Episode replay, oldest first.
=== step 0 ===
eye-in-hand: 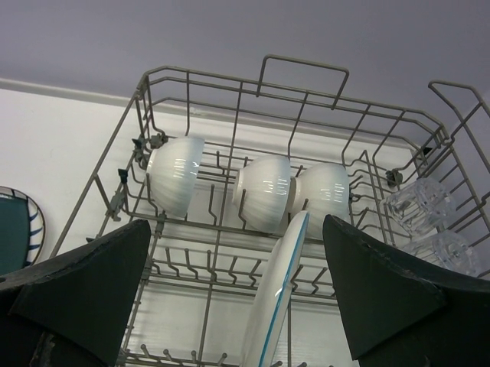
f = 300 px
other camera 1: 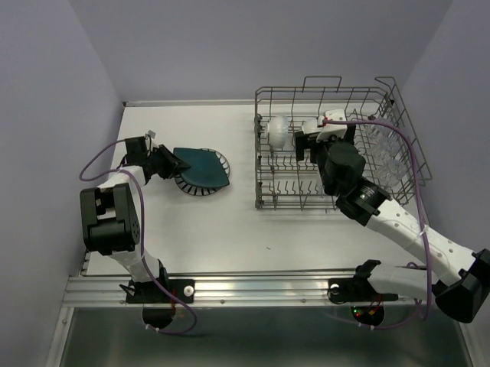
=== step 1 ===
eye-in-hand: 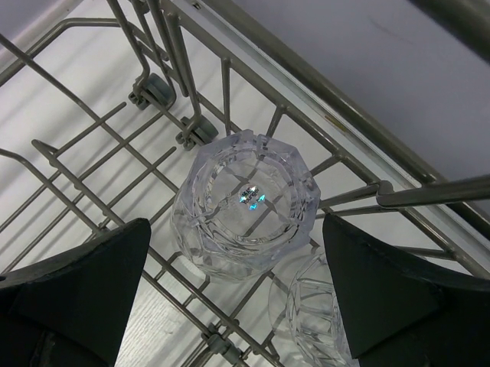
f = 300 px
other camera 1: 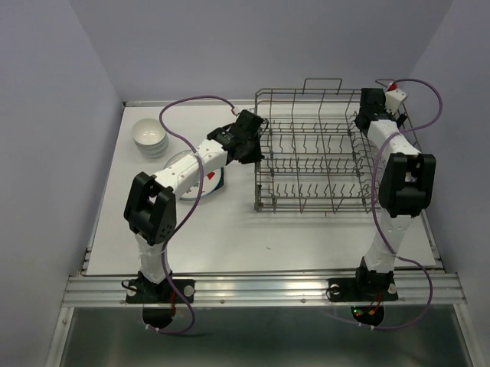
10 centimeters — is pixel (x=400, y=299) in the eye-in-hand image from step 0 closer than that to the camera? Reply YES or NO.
YES

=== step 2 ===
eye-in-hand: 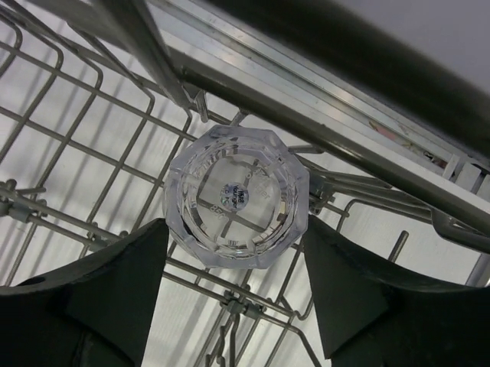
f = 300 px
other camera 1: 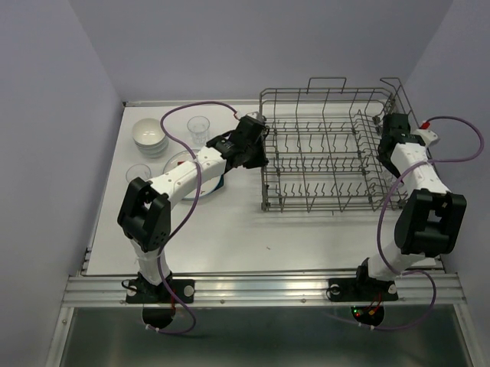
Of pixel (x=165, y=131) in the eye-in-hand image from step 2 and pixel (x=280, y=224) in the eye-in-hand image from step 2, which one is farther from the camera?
pixel (x=165, y=131) in the eye-in-hand image from step 2

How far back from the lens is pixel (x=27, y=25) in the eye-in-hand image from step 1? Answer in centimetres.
27.3

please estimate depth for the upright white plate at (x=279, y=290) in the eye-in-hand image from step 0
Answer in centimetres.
22.1

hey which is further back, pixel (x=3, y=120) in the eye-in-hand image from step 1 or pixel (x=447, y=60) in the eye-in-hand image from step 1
pixel (x=3, y=120) in the eye-in-hand image from step 1

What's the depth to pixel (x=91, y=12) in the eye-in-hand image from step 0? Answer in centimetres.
50.5

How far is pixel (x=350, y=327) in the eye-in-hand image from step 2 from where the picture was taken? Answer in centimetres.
8.4

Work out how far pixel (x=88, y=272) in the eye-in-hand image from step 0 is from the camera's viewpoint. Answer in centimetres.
9.2

